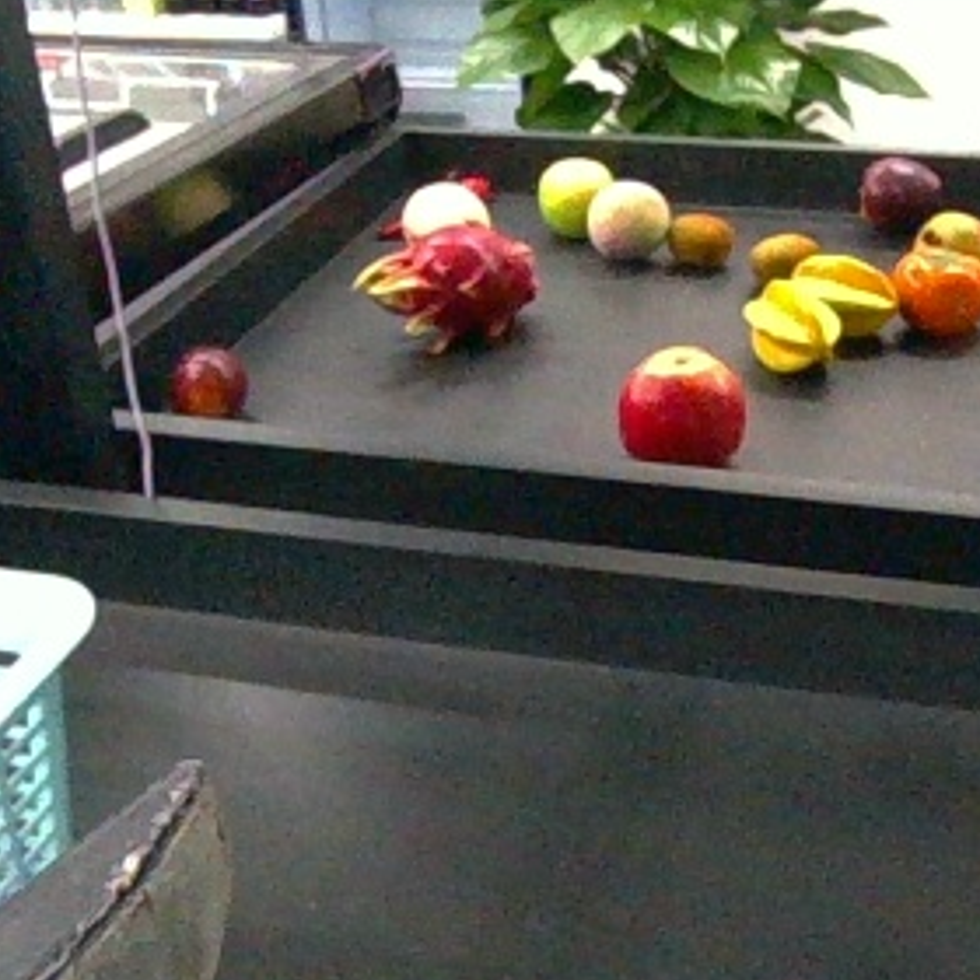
Input: Checking: how far is the dragon fruit @ (456, 278) from the red apple @ (680, 414)?
Output: Approximately 282 millimeters.
Input: Given the red apple @ (680, 414) and the dragon fruit @ (456, 278), return the one farther from the camera.
Output: The dragon fruit.
Input: Before the grasp: does the dragon fruit @ (456, 278) fit within a 80 millimeters grip aperture? True or false?
Output: False.
